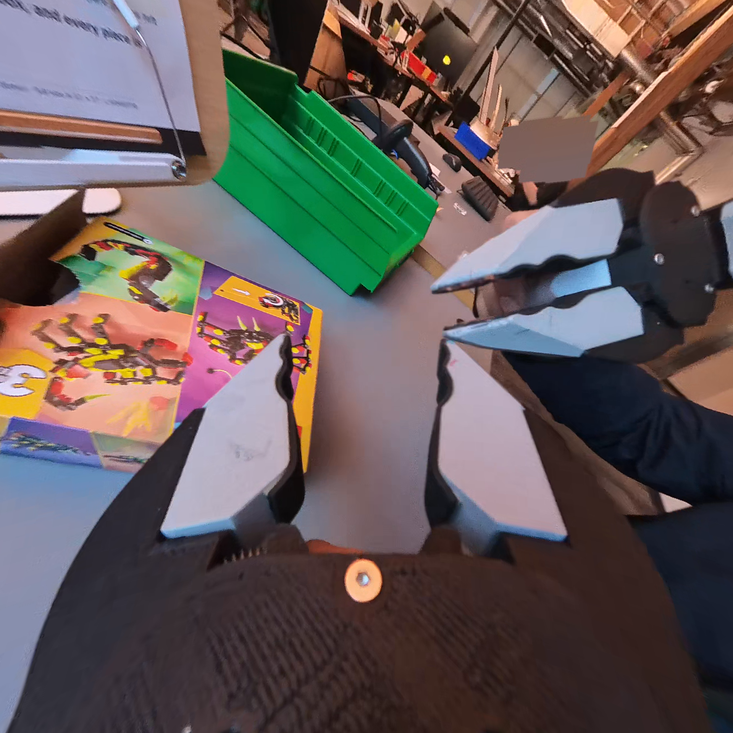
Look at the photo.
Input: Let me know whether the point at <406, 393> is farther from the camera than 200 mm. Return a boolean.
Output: True
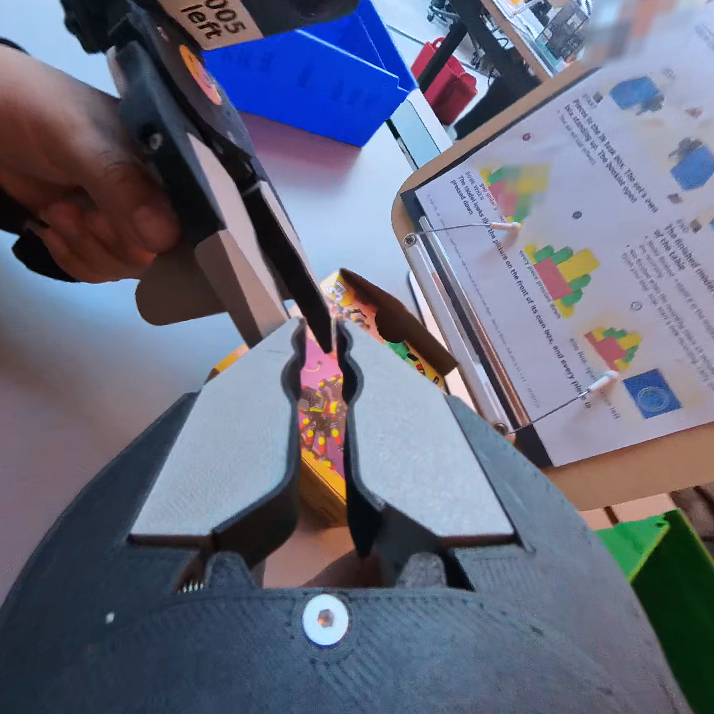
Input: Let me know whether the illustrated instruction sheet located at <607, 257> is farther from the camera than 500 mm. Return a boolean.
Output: False
